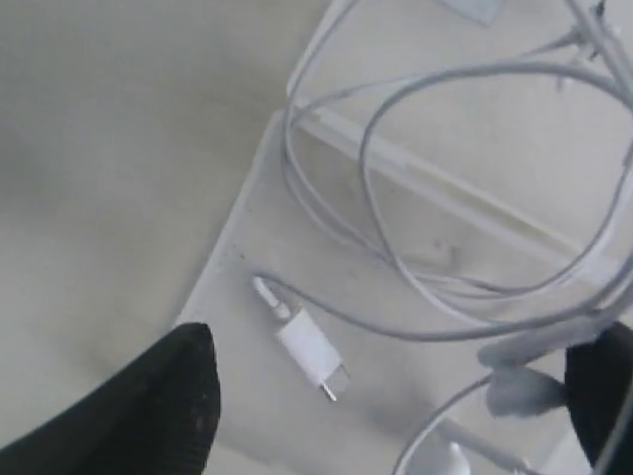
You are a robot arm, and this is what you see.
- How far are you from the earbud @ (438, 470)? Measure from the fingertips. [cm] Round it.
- 6 centimetres.
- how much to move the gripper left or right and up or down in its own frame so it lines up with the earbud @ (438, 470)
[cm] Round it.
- Move 1 centimetre right and 5 centimetres down.
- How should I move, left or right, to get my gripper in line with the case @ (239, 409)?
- Left, judging by the image.
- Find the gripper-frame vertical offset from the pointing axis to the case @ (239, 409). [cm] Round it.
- The gripper should go 4 centimetres down.
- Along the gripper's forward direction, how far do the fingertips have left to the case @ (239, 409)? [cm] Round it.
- Around 3 centimetres to go.
